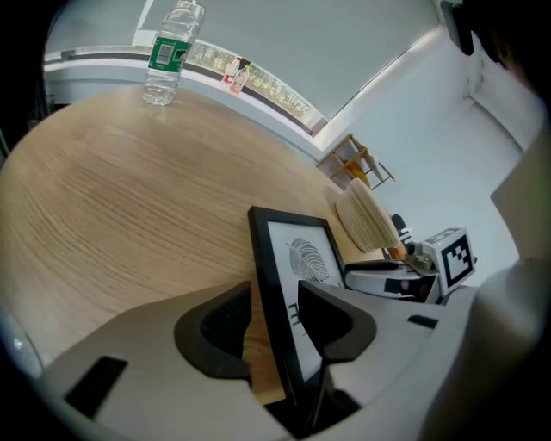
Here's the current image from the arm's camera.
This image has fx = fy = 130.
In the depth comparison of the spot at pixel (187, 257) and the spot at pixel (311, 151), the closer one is the spot at pixel (187, 257).
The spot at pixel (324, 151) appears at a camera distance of 1.3 m.
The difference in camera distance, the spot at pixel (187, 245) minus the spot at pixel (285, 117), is -1.1 m.
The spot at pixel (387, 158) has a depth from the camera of 1.4 m.
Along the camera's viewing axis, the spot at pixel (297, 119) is 1.2 m out.
